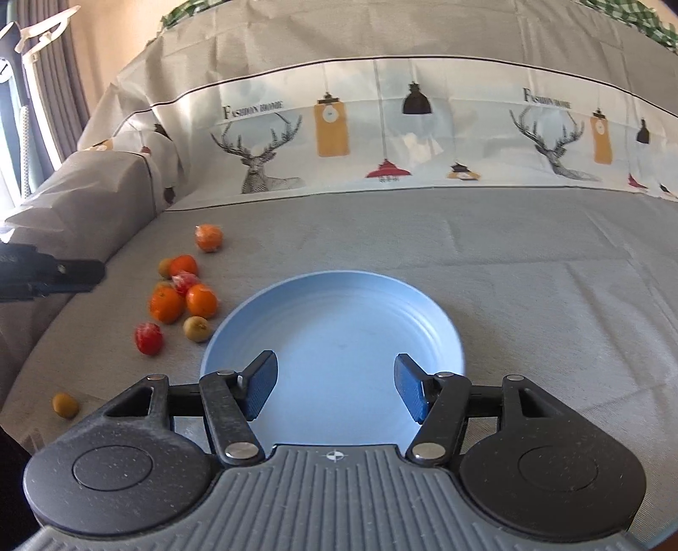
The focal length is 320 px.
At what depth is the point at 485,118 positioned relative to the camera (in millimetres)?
501

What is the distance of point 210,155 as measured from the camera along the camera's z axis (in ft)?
1.939

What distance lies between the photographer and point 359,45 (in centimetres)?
47.1

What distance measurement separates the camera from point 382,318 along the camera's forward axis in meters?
0.276

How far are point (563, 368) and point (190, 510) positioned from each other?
27.2 cm

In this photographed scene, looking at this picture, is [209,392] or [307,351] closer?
[209,392]

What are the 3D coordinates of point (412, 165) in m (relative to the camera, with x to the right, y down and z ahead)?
(0.138, -0.218, 0.540)

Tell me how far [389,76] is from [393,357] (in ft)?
1.683

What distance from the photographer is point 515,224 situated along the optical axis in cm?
37.2

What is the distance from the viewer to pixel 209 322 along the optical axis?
1.007 ft

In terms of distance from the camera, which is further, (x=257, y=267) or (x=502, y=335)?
(x=257, y=267)

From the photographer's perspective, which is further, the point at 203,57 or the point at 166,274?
the point at 203,57

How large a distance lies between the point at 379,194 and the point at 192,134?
415 mm

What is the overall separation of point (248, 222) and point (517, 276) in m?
0.380

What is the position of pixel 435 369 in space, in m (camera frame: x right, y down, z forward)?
(0.074, 0.062, 0.222)

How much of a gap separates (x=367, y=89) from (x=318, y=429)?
560 millimetres

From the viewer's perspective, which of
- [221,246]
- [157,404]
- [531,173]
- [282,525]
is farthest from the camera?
[531,173]

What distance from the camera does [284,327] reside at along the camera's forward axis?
0.283 m

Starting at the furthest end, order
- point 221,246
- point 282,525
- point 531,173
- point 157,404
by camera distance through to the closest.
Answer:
point 531,173, point 221,246, point 157,404, point 282,525

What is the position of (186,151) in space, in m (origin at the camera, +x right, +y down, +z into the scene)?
(-0.318, -0.282, 0.579)

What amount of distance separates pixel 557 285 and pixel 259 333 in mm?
307

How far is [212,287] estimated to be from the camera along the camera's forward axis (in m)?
0.354

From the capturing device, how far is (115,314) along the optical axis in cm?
32.7
